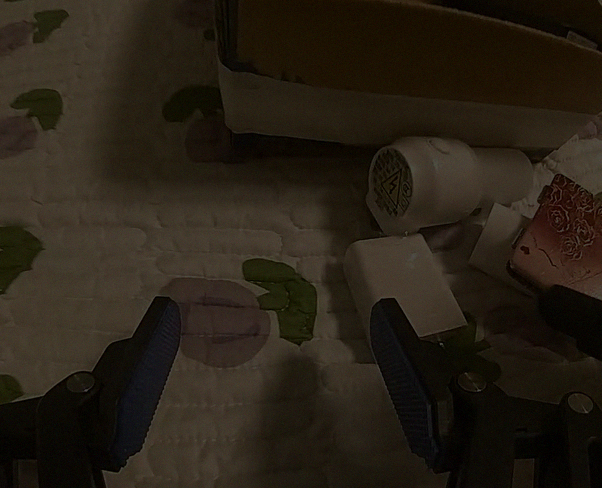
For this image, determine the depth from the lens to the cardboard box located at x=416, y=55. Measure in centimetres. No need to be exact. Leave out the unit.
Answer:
13
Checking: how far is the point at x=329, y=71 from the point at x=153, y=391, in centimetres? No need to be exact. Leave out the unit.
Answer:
13
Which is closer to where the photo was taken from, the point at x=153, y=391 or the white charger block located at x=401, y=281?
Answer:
point at x=153, y=391
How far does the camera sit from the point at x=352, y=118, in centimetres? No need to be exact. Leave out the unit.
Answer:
17
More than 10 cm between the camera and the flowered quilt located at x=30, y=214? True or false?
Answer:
True
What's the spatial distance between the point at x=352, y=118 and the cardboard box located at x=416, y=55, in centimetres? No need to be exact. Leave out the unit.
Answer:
4
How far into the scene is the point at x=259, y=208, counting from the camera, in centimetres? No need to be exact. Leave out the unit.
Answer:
19
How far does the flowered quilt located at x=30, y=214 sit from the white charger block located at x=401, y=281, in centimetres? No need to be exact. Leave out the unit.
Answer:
18
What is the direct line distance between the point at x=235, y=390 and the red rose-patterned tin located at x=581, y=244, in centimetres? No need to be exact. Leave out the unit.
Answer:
16
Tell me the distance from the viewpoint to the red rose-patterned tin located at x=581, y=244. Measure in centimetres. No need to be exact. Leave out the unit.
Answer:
15
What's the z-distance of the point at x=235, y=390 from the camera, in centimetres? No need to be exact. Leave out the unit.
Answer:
14
